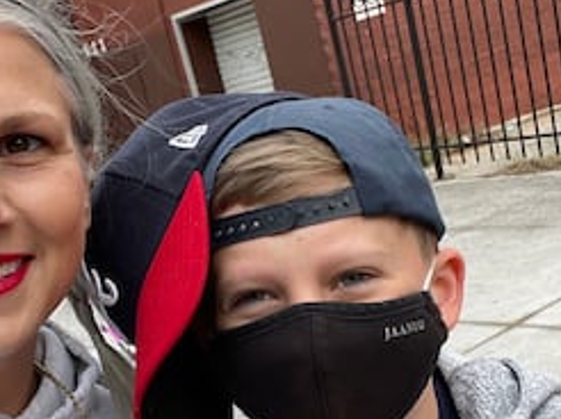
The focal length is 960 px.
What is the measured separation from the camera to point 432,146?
918 centimetres

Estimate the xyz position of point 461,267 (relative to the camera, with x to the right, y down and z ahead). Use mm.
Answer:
(267, 88, 1458)

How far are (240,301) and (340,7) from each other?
9121 mm

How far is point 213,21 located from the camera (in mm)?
12299

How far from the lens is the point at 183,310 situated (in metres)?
1.20

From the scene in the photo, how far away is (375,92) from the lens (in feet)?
34.4

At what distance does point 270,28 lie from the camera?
10.8 metres

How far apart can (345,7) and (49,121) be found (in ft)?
30.2

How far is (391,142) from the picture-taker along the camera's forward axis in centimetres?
135

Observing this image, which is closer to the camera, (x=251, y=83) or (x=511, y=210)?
(x=511, y=210)

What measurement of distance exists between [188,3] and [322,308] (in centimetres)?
1125

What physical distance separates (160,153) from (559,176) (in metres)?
6.94

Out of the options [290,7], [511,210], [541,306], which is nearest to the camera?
[541,306]

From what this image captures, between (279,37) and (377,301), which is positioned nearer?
(377,301)

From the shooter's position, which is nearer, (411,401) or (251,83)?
(411,401)

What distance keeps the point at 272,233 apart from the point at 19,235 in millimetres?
326

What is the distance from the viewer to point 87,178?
4.53ft

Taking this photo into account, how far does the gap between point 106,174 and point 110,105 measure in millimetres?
445

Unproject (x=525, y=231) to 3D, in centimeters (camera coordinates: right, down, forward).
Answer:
(159, 15, 650)

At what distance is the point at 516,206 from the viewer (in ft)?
23.8

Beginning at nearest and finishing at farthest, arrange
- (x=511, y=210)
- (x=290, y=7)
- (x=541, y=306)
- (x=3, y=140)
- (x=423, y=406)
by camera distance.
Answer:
(x=3, y=140)
(x=423, y=406)
(x=541, y=306)
(x=511, y=210)
(x=290, y=7)

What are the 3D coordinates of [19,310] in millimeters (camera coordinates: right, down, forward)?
(-326, 126, 1166)

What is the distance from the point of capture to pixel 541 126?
34.4 ft
